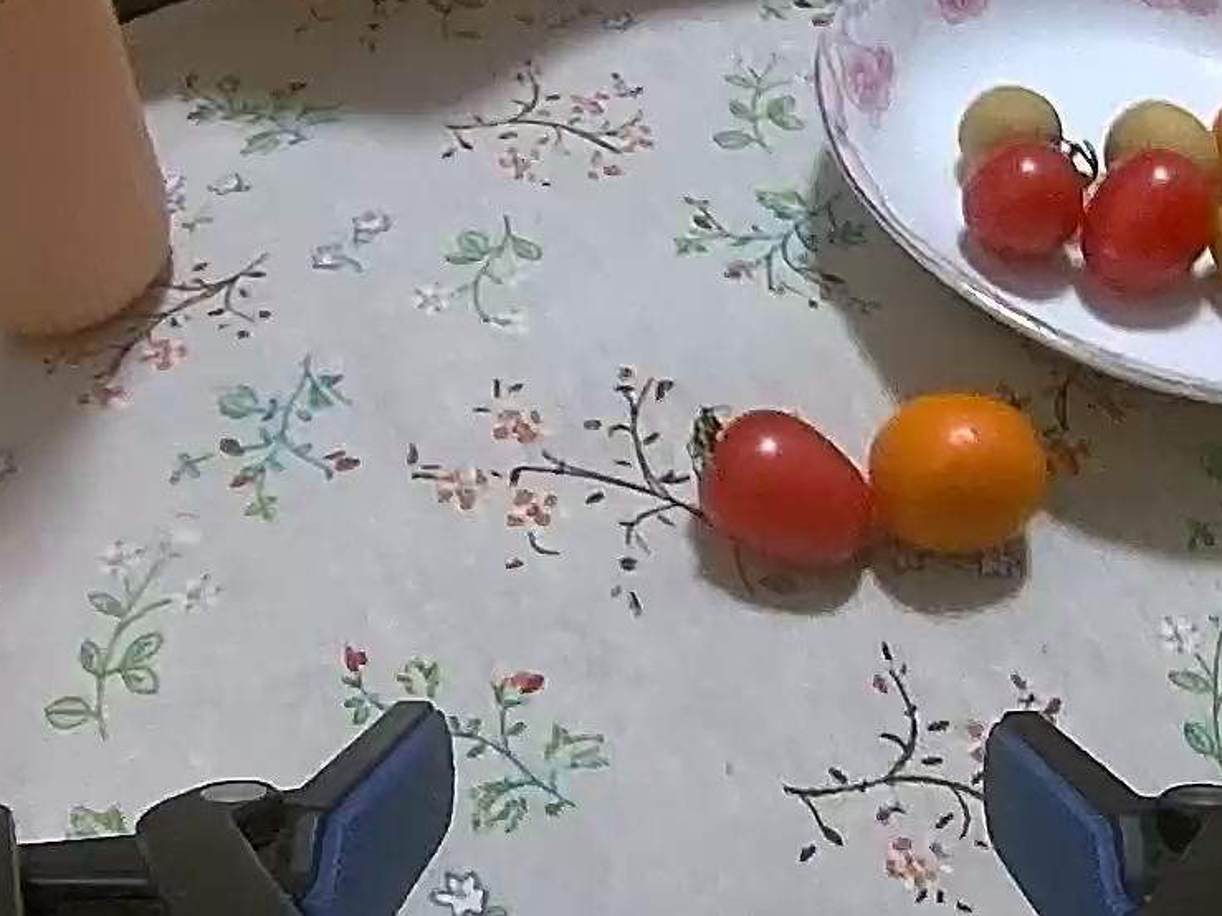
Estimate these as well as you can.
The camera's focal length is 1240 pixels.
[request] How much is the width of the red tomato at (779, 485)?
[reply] ~35 millimetres.
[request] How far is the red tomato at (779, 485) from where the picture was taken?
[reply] ~236 millimetres.
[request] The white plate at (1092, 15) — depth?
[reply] ~345 millimetres.
